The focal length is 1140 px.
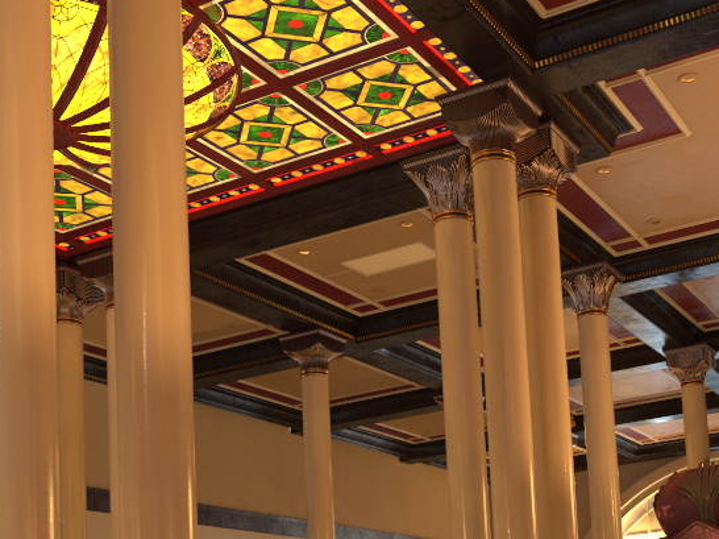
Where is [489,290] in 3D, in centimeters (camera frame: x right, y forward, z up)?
(101, 925, -15)

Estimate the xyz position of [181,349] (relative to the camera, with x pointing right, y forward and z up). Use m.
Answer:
(-0.84, 5.65, -0.39)

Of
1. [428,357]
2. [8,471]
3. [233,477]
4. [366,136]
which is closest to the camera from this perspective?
[8,471]

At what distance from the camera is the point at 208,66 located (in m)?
9.57

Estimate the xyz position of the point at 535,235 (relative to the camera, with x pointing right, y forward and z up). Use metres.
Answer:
(1.50, 10.12, 0.30)

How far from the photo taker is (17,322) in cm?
491

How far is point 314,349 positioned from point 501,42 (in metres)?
6.97

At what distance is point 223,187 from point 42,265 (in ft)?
22.9

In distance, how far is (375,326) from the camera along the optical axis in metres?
15.9

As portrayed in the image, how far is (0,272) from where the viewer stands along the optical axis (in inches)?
195

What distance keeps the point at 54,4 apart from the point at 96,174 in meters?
3.19

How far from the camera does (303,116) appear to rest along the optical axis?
10.8m

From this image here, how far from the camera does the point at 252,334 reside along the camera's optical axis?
16.5m

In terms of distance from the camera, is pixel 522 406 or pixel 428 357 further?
pixel 428 357

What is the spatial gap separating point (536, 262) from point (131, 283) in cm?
504

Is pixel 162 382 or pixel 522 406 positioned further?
pixel 522 406

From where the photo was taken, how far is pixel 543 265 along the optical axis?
10.0 metres

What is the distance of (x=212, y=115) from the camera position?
33.7 ft

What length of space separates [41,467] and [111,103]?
2048mm

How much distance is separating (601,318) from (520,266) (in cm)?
429

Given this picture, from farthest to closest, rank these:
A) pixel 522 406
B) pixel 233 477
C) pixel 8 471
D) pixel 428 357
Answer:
1. pixel 233 477
2. pixel 428 357
3. pixel 522 406
4. pixel 8 471

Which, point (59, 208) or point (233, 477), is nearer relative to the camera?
point (59, 208)

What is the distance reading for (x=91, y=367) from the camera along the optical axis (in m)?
17.3
